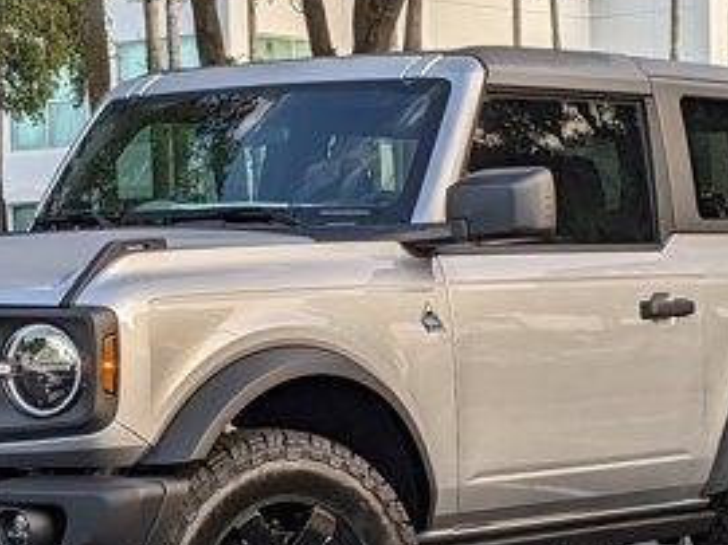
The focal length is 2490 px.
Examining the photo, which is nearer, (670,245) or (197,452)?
(197,452)

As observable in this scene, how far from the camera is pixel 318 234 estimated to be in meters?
7.51

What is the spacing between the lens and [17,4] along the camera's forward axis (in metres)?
34.0

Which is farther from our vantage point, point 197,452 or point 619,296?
point 619,296

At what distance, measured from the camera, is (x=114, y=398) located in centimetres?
662

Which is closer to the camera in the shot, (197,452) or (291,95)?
(197,452)

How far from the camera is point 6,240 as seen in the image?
7.29 m

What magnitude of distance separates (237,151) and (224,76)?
518 mm

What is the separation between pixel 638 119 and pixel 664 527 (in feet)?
4.56

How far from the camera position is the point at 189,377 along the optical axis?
683 cm

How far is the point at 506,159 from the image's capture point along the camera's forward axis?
8002 mm

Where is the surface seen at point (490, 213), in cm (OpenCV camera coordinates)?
(37, -17, 737)

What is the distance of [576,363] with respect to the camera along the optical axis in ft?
26.3

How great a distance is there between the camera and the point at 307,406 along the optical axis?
7387 mm

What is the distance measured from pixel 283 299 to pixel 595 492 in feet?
5.06

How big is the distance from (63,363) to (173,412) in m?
0.35

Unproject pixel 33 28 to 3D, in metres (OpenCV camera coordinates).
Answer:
(-4.66, -3.44, 35.14)

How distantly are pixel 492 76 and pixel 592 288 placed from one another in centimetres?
76

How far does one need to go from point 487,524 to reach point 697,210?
61.0 inches

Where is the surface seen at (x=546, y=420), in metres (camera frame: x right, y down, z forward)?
(0.58, 0.47, 7.91)

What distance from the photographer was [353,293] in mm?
7294
